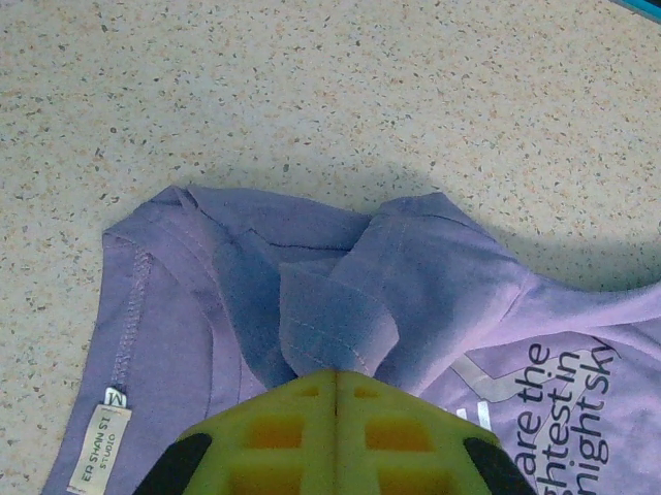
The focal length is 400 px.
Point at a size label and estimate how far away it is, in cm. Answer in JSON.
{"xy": [108, 422], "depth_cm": 19.2}
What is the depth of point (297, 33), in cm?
26.3
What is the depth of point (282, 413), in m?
0.071
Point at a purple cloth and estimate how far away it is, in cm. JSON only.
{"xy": [240, 291], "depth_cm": 19.0}
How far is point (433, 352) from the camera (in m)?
0.182
